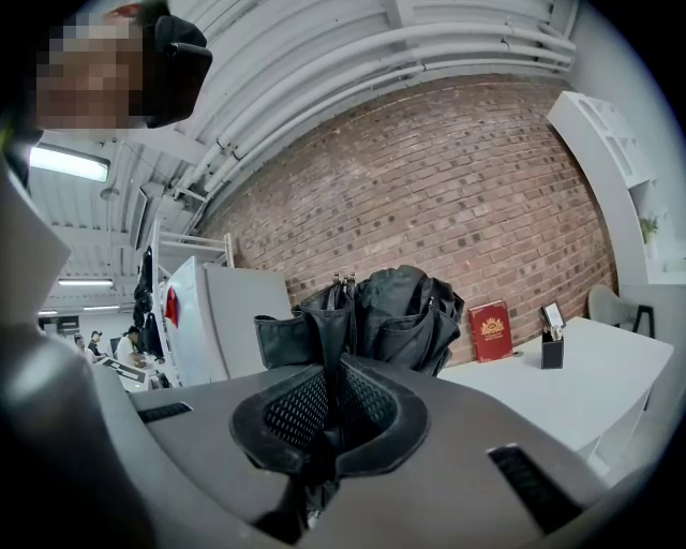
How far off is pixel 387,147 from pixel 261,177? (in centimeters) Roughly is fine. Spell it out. one hundred two centimetres
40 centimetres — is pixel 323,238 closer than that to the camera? no
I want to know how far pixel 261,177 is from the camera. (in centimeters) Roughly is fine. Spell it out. one hundred fourteen centimetres
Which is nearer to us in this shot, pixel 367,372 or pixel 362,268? pixel 367,372
